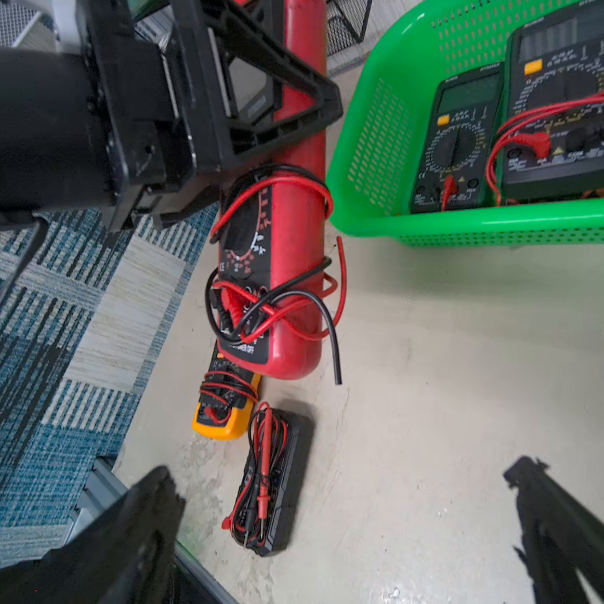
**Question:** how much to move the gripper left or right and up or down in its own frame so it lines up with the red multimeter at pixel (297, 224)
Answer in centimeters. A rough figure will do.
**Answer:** Move the gripper 2 cm to the left and 4 cm up.

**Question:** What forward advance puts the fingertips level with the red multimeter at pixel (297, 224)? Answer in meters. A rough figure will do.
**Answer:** Approx. 0.09 m.

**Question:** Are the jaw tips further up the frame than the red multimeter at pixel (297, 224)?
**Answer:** No.

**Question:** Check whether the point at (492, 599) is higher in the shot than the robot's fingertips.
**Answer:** No.

